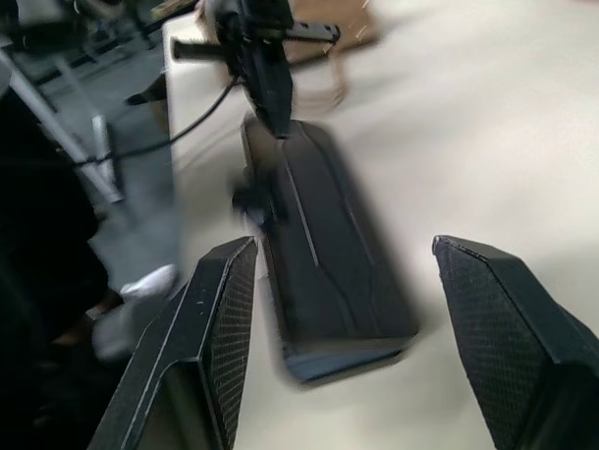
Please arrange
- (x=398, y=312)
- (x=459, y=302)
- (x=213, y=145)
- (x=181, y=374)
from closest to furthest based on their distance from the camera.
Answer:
(x=181, y=374) → (x=459, y=302) → (x=398, y=312) → (x=213, y=145)

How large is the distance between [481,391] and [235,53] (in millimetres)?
268

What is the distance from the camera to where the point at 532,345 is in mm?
61

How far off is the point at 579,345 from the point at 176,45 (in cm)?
29.8

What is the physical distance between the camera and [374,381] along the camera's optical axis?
20.7 cm

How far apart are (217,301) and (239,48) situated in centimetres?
23.8

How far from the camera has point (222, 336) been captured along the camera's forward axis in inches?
2.64

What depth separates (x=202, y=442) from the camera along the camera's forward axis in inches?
2.51

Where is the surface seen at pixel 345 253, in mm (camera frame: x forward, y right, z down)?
(253, 30, 18)

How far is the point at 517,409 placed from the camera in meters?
0.065

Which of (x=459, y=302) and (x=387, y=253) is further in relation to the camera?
(x=387, y=253)

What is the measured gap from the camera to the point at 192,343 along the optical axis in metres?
0.060

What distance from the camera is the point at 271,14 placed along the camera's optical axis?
0.255 m

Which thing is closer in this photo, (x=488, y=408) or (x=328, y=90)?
(x=488, y=408)

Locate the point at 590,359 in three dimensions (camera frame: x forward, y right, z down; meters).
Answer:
(0.057, 0.042, 0.020)

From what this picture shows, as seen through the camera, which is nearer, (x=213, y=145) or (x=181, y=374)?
(x=181, y=374)

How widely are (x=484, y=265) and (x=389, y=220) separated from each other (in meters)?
0.206

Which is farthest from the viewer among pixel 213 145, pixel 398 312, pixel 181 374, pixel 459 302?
pixel 213 145

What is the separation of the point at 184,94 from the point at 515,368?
461 mm

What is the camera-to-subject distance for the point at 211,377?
6.2cm

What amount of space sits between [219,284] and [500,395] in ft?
0.179

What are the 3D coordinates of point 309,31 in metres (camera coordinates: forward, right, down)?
(0.286, 0.008, -0.144)

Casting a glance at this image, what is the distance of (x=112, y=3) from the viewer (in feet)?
0.957
